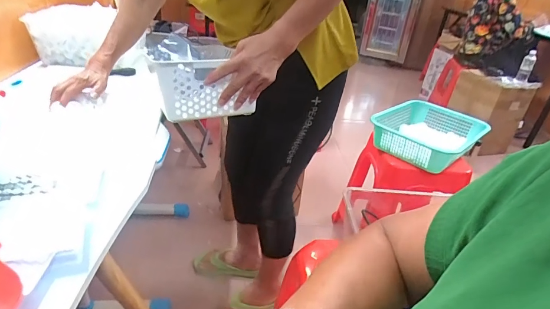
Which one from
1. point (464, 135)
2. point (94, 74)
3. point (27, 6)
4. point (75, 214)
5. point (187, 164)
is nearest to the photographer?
point (75, 214)

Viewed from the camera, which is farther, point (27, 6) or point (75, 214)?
point (27, 6)

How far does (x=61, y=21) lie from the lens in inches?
39.92

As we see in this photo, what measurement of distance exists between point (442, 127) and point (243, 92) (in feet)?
3.348

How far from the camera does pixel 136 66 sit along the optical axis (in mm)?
1134

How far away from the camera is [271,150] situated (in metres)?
0.861

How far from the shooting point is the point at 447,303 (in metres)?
0.210

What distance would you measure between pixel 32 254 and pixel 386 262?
14.20 inches

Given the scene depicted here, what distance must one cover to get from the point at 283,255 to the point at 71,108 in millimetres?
671

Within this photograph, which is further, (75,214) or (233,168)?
(233,168)

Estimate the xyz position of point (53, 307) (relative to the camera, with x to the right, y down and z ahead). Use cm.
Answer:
(-21.4, 14.8, 34.1)

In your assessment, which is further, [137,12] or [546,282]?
[137,12]

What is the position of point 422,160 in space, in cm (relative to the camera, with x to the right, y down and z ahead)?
(46.5, 1.8, 111.7)

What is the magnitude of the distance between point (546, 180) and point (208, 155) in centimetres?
199.6

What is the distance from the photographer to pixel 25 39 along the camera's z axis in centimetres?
104.8

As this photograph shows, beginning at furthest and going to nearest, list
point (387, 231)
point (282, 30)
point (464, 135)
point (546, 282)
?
point (464, 135), point (282, 30), point (387, 231), point (546, 282)

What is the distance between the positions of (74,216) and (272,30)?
0.410m

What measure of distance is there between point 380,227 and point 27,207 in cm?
41.6

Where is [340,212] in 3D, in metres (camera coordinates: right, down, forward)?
(0.292, 0.260, 1.581)

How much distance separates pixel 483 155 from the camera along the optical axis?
2.436 meters

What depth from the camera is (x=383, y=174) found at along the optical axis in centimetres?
114.3

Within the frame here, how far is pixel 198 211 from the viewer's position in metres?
1.550

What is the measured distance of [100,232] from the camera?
0.421 m
